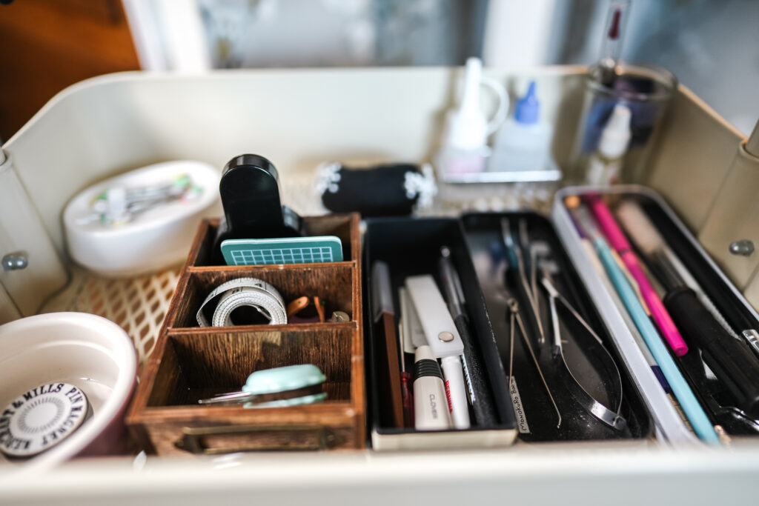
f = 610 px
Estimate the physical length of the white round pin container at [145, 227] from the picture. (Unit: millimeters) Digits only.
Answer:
107
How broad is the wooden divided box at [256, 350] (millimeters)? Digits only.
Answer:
120
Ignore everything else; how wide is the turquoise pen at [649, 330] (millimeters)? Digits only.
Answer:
8
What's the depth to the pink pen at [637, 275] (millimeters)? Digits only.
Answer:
388
